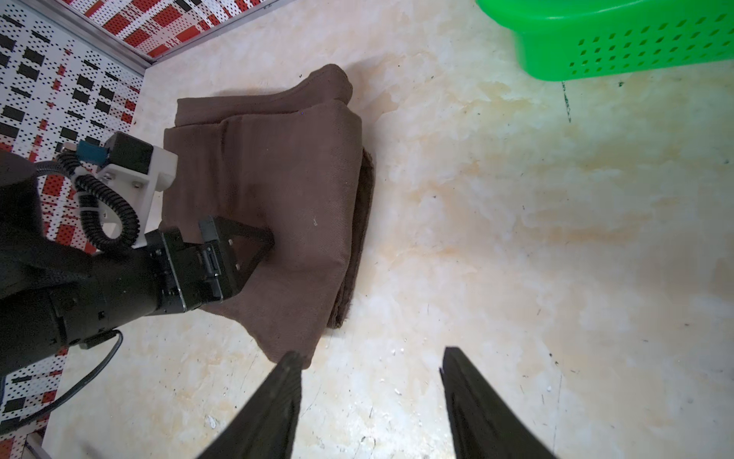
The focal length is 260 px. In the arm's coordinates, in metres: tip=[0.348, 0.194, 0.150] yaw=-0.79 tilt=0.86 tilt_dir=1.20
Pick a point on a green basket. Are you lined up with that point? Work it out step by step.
Green basket: pixel (625, 35)
Going straight down, the gripper lands at: (438, 340)
Error right in the image ≈ 0.136 m
Error up in the image ≈ 0.172 m
Image right, in the arm's axes = (cos(yaw), sin(yaw)) = (cos(-0.79), sin(-0.79)) = (0.704, -0.710)
Image up, in the arm's axes = (-sin(yaw), cos(yaw)) = (0.710, 0.704)
Move = error right * image right + error up * image up = 0.136 * (0.704, -0.710) + 0.172 * (0.710, 0.704) = (0.218, 0.025) m
New position = tip + move = (0.348, 0.194) + (0.218, 0.025) = (0.566, 0.219) m
Distance to move = sqrt(0.218^2 + 0.025^2) = 0.219 m
Lined up (within 0.02 m)? 0.219 >= 0.02, so no
